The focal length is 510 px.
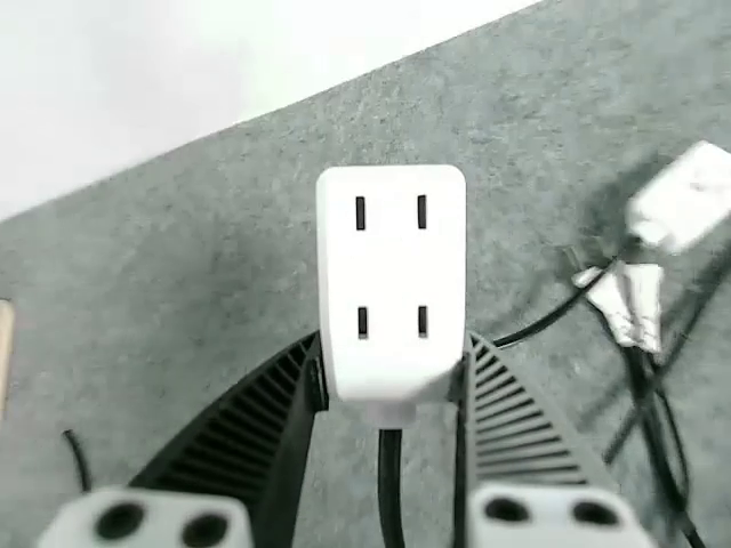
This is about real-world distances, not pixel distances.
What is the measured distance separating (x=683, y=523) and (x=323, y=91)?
306 mm

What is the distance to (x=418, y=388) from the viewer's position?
0.382ft

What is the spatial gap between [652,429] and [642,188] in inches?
4.61

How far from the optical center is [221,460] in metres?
0.09

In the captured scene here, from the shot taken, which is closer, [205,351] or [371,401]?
[371,401]

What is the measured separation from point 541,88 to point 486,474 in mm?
265

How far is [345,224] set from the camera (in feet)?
0.36

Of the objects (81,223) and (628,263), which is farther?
(81,223)

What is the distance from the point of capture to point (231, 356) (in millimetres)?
316

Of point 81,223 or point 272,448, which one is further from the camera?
point 81,223

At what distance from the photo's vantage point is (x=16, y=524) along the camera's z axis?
33.7cm

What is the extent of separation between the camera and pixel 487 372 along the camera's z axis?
10.8 cm

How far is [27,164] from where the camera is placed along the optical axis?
368mm

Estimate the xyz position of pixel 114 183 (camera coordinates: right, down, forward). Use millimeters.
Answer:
(-186, -68, 386)

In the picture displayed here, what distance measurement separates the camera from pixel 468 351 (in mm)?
116

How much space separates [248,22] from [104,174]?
17.5 cm

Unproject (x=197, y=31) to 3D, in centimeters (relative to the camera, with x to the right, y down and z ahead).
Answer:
(-9.5, -13.7, 29.3)

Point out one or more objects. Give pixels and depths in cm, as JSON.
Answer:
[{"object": "white outlet block", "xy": [391, 298], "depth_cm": 11.2}]
